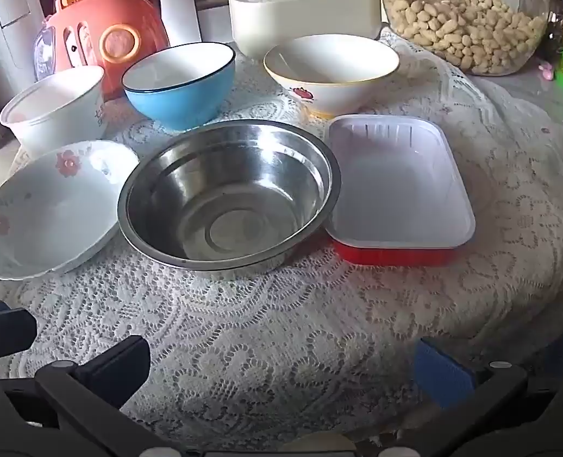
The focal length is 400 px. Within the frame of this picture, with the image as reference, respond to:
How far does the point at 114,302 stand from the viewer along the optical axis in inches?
11.66

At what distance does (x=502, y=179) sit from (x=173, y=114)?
0.353m

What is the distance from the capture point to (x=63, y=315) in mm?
290

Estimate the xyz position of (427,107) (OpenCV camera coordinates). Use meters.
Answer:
(0.177, -0.148, 0.456)

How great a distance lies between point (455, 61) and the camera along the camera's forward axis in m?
0.508

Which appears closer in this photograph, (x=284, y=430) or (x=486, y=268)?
(x=284, y=430)

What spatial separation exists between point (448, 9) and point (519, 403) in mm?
554

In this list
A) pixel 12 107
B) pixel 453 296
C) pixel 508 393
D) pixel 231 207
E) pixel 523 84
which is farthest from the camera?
pixel 523 84

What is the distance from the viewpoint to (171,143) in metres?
0.343

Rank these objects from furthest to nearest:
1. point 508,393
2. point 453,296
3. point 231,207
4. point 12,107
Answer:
point 12,107 → point 231,207 → point 453,296 → point 508,393

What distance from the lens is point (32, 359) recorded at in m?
0.262

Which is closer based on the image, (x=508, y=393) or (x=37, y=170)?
(x=508, y=393)

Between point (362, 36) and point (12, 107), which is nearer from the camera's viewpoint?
point (12, 107)

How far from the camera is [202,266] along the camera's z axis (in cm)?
24.7

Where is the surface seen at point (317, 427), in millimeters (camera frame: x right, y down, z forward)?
(25, 139, 258)

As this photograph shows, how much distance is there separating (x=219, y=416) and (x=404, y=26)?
0.560m

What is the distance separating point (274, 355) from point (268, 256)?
6.5 cm

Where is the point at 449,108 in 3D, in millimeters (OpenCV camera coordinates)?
(205, -148, 451)

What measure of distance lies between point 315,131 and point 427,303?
0.777 ft

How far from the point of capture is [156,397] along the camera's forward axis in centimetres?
24.1

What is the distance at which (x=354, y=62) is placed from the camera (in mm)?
469

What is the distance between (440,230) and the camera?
0.319m

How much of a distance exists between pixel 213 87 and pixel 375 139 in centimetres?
18.1
